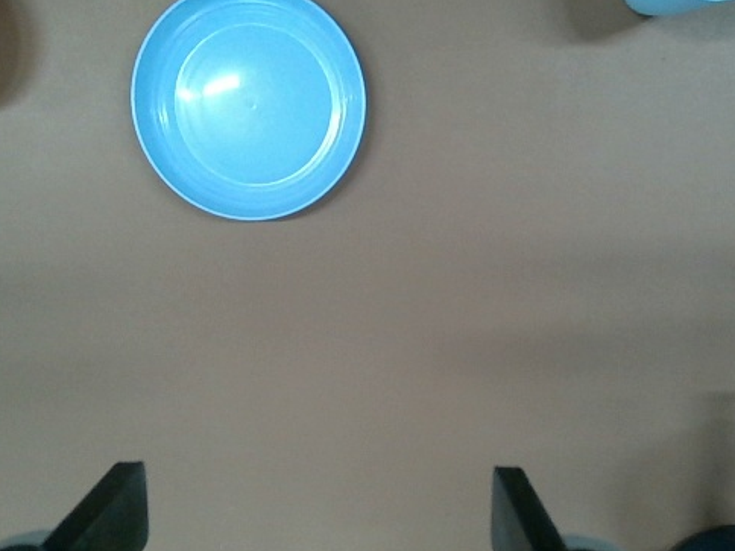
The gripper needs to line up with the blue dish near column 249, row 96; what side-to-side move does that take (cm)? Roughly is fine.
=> About 9 centimetres left.
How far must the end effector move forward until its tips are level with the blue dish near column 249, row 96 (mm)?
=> 371 millimetres in the pointing direction.
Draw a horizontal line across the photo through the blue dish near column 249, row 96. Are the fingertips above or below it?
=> The fingertips appear below the blue dish near column 249, row 96 in the photo.
